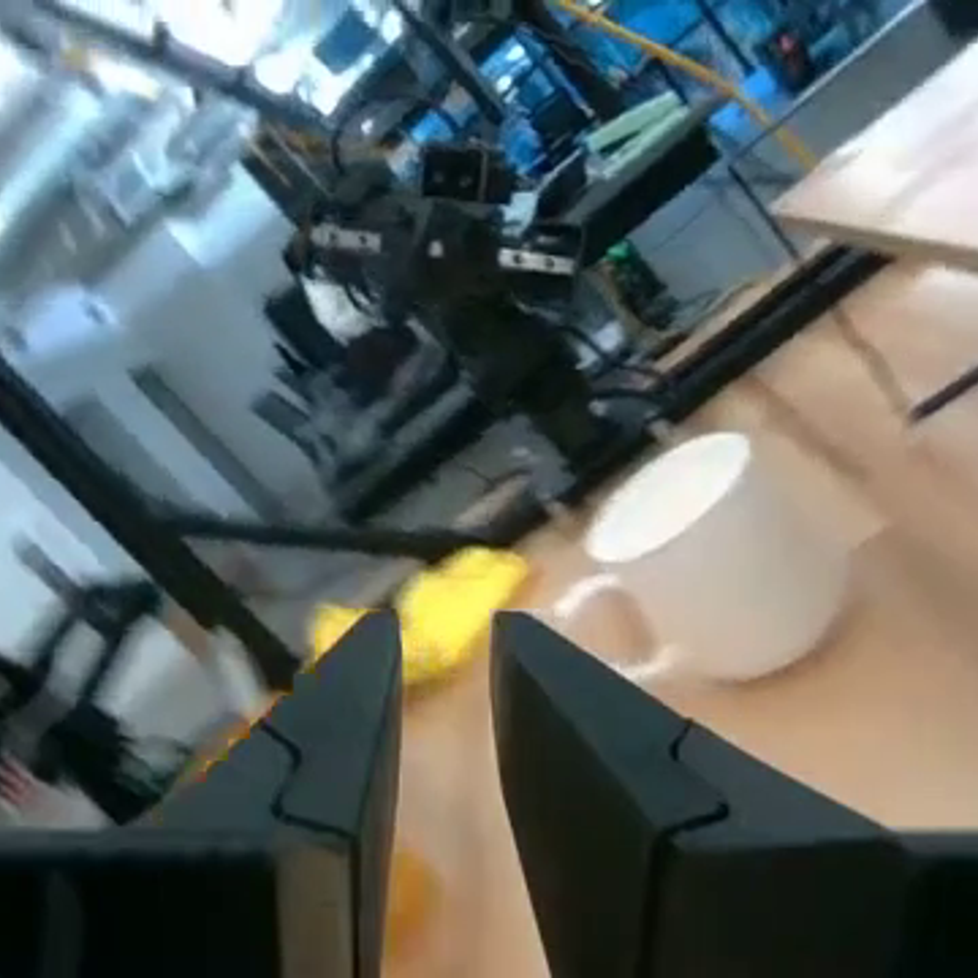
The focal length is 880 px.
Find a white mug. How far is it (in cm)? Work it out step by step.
Pixel: (702, 544)
Edge pixels: (616, 491), (789, 664)
Apparent span = √((789 - 616)² + (664 - 491)²) = 245 px
Real span ≈ 11.1 cm
Depth = focal length · real span / apparent span = 880 · 11.1 / 245 = 39.9 cm
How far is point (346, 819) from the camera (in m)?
0.062
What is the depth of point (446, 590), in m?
0.724
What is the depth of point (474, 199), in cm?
61.2
